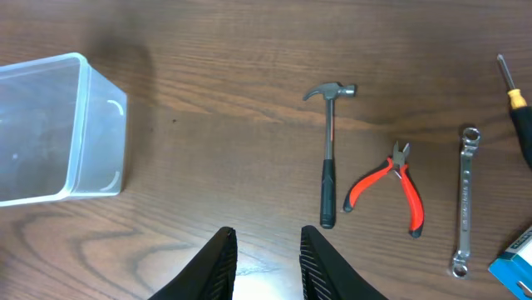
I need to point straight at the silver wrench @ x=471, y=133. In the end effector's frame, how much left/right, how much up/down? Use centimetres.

To center the silver wrench @ x=471, y=133 on the tool axis, the gripper moves 24.3cm right and 4.3cm down.

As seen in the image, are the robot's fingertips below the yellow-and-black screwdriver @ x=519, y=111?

Yes.

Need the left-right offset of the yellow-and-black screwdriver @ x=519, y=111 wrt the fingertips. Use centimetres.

28.8cm right to line up with the yellow-and-black screwdriver @ x=519, y=111.

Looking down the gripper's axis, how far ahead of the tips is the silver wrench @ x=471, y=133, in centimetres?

22.3cm forward.

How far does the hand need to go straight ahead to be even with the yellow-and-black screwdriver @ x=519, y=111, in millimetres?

222mm in the pointing direction.

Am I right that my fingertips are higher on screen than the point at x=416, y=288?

Yes.

